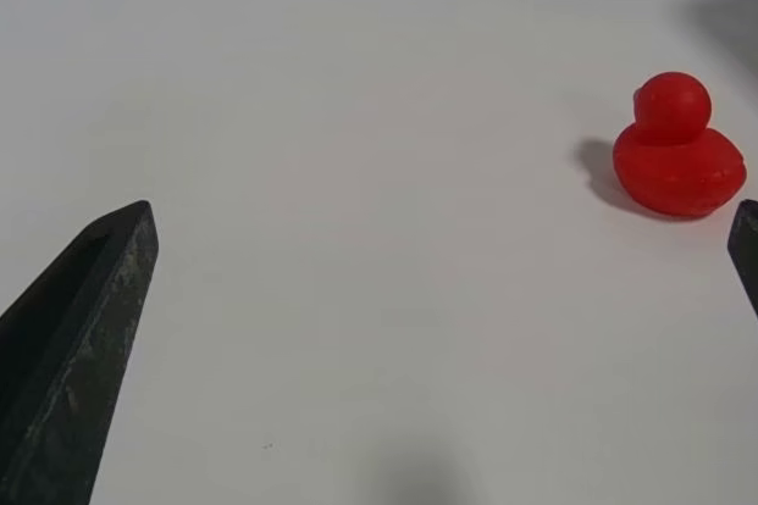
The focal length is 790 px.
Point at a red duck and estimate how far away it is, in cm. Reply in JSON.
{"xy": [676, 148], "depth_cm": 29.2}
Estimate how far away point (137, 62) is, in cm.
40.3
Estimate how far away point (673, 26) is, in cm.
41.1
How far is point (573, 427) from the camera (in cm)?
23.4
